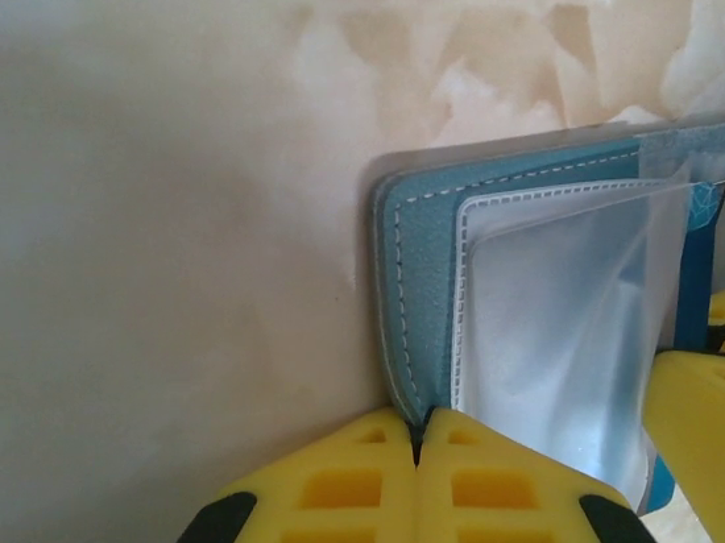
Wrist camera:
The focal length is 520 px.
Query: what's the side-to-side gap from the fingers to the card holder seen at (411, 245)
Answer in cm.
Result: Left: 0.1 cm.
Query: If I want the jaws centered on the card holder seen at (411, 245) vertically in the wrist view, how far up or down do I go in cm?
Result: Up: 3.9 cm.
